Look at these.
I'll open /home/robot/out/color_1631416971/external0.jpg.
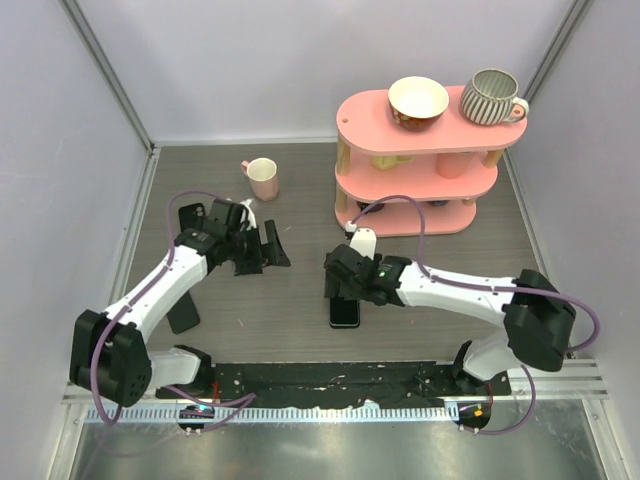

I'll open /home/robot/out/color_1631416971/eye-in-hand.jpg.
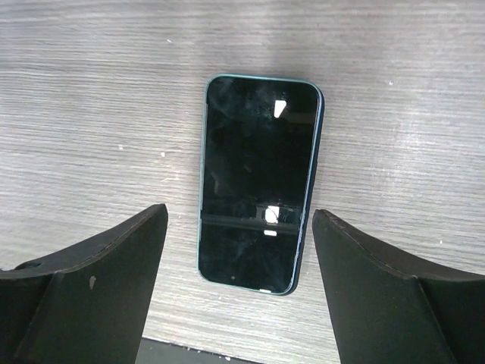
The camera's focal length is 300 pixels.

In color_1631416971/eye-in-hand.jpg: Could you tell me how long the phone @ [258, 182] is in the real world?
14.5 cm.
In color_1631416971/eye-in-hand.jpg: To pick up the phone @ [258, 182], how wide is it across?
7.4 cm.
